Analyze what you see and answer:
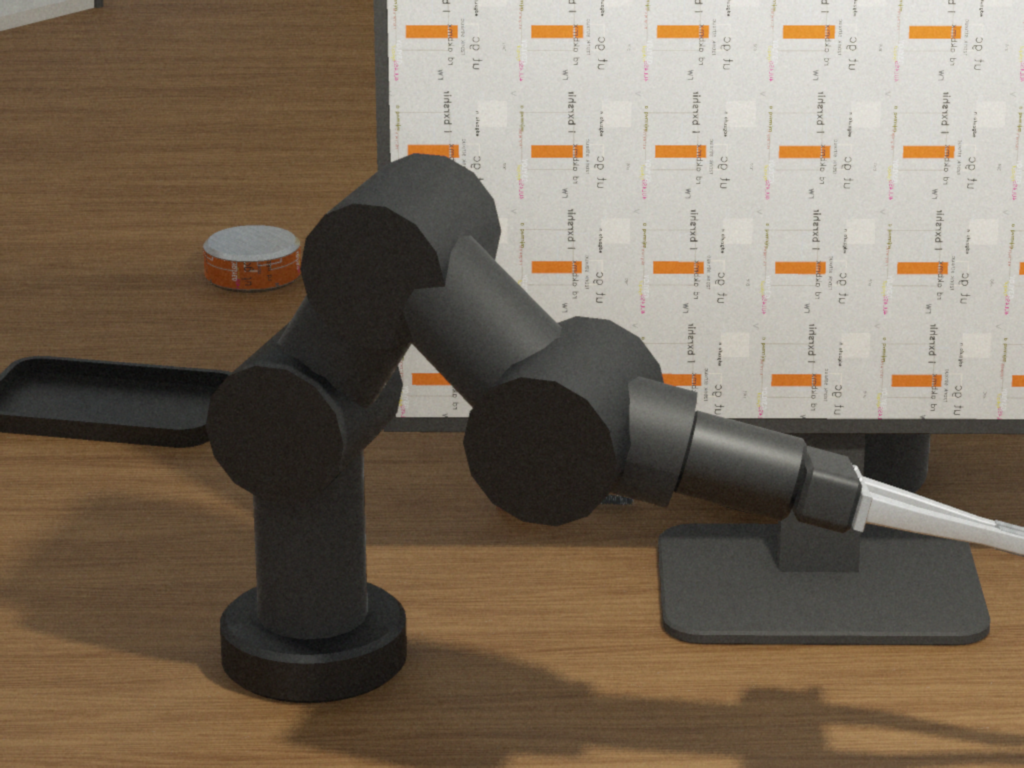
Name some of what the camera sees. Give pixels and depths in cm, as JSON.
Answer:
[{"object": "can", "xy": [252, 259], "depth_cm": 256.3}]

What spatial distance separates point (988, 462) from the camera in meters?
2.241

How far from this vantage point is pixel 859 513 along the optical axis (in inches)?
66.85

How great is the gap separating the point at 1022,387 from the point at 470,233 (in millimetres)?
420

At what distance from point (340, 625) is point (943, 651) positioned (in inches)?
15.78

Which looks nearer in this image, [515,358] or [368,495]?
[515,358]

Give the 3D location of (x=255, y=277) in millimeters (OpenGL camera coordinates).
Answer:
(-223, 93, -2568)

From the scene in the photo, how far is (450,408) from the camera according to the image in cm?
199.4

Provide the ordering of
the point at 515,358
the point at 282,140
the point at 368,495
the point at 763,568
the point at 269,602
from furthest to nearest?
1. the point at 282,140
2. the point at 368,495
3. the point at 763,568
4. the point at 269,602
5. the point at 515,358

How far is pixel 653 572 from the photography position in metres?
2.071

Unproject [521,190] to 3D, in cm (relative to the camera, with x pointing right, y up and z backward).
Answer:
(0.6, 12.7, -193.3)

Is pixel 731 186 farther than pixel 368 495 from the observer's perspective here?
No

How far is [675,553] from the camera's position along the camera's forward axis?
207.6 cm

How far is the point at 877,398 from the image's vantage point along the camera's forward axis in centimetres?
198.6

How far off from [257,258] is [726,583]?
691mm

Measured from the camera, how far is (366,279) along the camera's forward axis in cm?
177.4

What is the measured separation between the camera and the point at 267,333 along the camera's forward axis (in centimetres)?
249.0

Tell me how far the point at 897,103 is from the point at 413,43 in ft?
1.030
